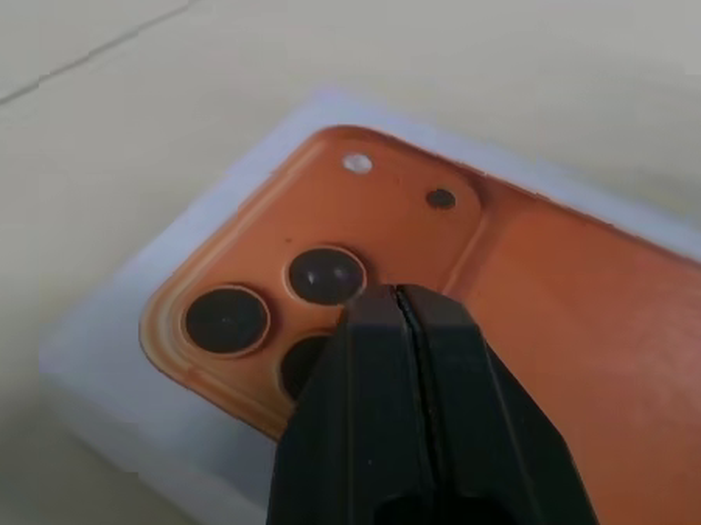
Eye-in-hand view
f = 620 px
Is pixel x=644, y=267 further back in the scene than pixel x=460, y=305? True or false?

true

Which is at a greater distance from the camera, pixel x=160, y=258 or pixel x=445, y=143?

pixel x=445, y=143

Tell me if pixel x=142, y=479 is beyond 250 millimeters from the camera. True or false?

false

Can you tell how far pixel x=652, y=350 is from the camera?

around 110 millimeters

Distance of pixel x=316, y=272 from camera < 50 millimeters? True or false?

false

